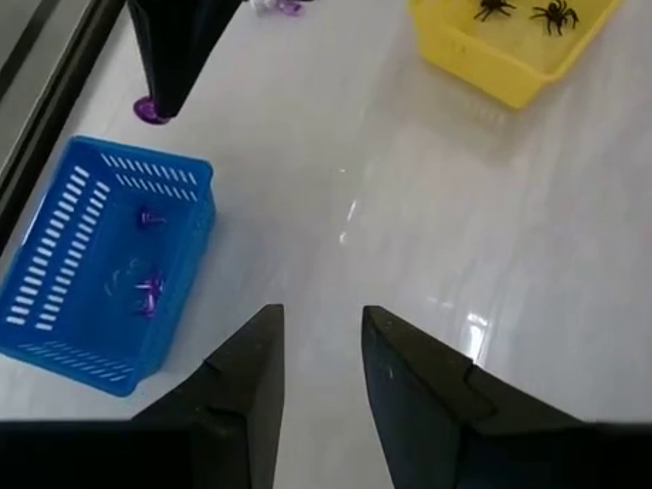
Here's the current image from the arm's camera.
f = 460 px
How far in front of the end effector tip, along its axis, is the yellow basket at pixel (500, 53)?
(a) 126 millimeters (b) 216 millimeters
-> (b)
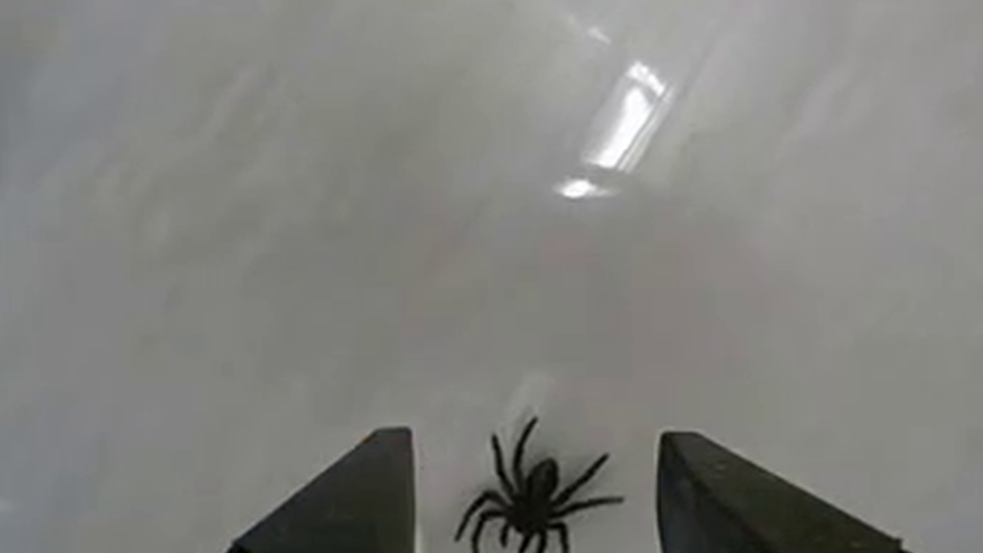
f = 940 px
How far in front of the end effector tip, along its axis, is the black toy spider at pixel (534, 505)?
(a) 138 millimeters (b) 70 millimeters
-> (b)
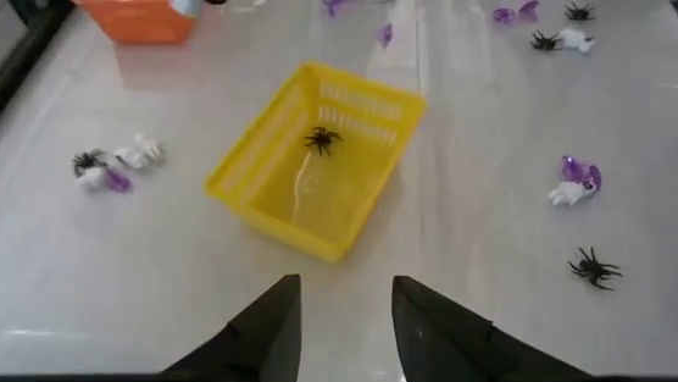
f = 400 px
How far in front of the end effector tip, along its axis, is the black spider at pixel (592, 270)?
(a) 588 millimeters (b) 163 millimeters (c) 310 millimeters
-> (b)
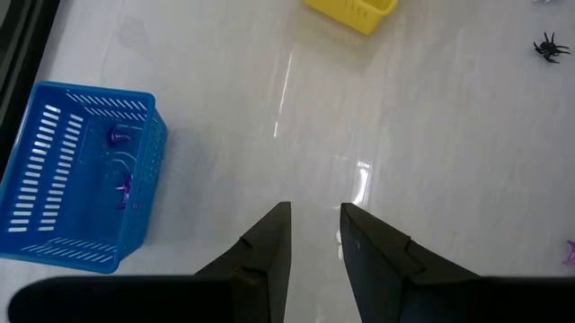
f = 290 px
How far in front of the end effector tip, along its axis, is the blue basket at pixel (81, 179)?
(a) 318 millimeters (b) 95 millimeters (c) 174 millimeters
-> (c)
